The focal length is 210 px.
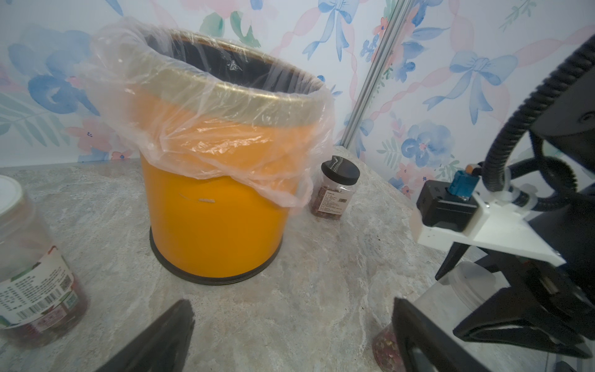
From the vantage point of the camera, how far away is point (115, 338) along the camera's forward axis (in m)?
0.24

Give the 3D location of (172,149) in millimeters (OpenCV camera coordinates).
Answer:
(-97, -30, 167)

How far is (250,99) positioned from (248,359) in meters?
0.28

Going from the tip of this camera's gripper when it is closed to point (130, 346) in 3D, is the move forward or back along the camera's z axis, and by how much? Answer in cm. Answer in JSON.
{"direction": "back", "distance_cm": 2.9}

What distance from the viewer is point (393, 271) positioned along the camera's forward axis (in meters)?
0.42

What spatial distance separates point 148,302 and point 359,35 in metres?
0.81

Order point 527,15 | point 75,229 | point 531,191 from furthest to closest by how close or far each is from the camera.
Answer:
point 527,15, point 75,229, point 531,191

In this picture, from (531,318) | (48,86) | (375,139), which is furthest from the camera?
(375,139)

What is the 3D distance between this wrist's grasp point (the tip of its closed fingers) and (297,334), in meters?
0.24

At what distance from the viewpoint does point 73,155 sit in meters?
0.42

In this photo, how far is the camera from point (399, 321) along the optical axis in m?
0.09

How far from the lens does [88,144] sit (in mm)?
428

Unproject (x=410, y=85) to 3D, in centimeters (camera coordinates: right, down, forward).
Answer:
(38.6, -32.1, 68.5)

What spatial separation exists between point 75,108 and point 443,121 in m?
0.90

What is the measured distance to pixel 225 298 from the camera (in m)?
0.30

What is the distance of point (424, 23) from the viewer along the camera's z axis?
63.0 centimetres

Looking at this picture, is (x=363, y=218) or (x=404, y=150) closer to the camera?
(x=363, y=218)

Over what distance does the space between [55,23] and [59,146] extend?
202 mm

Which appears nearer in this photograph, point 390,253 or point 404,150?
point 390,253

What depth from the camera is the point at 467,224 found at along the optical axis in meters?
0.15

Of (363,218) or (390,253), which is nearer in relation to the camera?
(390,253)

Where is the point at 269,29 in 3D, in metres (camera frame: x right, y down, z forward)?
(-0.058, -0.362, 0.503)

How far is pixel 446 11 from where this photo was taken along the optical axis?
1.920ft

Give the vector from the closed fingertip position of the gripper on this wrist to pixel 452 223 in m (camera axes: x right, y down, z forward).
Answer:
(0.119, -0.027, 0.060)

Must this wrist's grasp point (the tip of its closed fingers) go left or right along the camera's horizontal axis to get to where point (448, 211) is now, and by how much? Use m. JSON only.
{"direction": "right", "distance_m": 0.112}

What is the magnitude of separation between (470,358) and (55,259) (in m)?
0.30

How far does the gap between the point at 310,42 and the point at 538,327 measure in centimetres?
65.3
